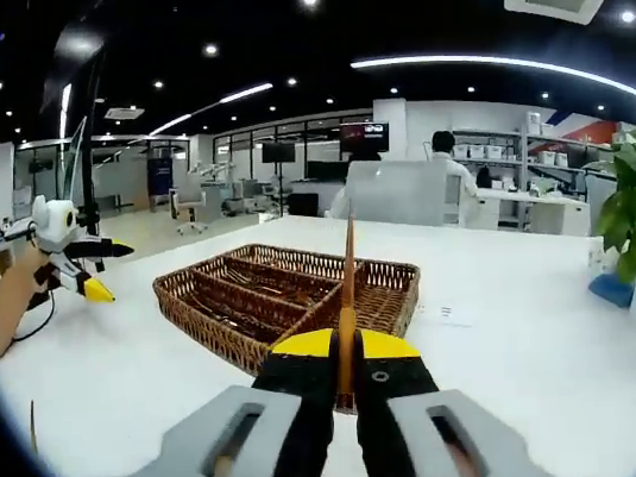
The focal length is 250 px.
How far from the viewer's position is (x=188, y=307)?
0.267m

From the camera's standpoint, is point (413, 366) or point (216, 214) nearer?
point (413, 366)

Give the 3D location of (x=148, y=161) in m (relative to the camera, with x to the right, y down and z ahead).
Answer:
(-4.281, -1.777, 4.997)

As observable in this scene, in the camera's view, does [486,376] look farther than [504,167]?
No

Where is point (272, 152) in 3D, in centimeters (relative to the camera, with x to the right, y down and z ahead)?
(-83.1, -151.7, 429.1)

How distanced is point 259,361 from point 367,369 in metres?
0.169

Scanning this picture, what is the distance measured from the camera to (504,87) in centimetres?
307.8

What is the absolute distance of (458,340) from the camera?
257mm

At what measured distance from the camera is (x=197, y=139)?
5.297 metres

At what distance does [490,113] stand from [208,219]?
235.47 inches

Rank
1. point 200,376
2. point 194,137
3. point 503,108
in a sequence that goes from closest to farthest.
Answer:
1. point 200,376
2. point 503,108
3. point 194,137

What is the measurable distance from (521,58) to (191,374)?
404.3 cm

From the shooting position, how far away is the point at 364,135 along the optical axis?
2.796m

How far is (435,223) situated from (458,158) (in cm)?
414.4

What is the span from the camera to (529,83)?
2.582 meters

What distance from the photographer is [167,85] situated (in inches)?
134.84

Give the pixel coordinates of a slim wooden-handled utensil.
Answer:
(348, 286)

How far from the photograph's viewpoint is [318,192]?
4.545 metres
